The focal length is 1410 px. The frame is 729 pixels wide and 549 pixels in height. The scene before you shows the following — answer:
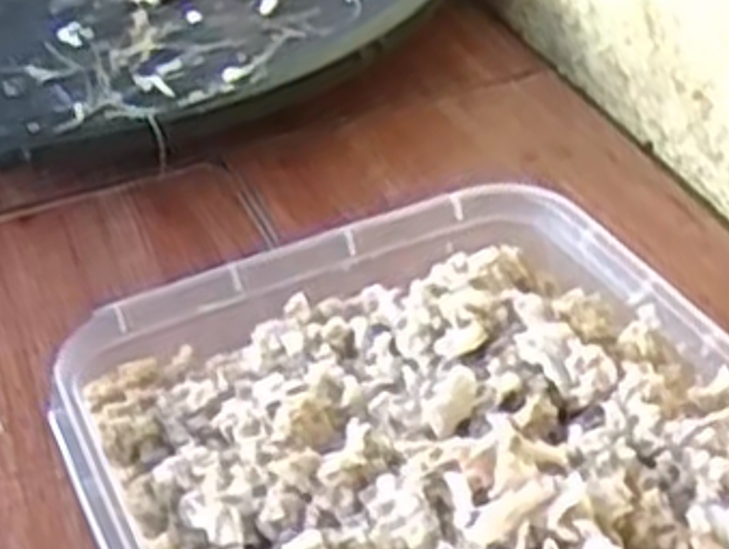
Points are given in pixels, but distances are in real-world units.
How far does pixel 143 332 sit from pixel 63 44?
0.903 ft

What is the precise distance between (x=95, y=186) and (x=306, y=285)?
19.1 centimetres

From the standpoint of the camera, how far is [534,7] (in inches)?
25.07

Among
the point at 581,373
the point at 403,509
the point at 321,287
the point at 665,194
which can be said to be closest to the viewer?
the point at 403,509

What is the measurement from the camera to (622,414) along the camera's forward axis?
0.34m

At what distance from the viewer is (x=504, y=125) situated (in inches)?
23.59

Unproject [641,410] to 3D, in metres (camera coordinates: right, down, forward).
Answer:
(0.065, 0.032, 0.332)

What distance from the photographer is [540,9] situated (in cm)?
63.2

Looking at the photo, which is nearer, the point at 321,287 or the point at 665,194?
the point at 321,287

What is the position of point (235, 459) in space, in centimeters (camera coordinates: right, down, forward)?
(-3.1, 4.4, 33.4)

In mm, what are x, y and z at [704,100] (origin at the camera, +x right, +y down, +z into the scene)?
(126, -64, 534)

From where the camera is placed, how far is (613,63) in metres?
0.59

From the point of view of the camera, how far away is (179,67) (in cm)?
59.3

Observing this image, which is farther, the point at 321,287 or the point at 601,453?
the point at 321,287

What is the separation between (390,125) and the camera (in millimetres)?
597

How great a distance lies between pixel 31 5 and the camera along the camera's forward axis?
65.9 centimetres

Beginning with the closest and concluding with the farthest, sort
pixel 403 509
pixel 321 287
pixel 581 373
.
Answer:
pixel 403 509 < pixel 581 373 < pixel 321 287

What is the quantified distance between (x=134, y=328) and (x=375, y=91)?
0.22 meters

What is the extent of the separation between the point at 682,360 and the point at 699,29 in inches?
7.88

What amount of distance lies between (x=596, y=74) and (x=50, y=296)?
24.8 centimetres

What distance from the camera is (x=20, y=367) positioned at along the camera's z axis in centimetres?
48.6

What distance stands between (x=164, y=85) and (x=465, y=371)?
27.8cm

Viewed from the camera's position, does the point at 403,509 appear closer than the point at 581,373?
Yes
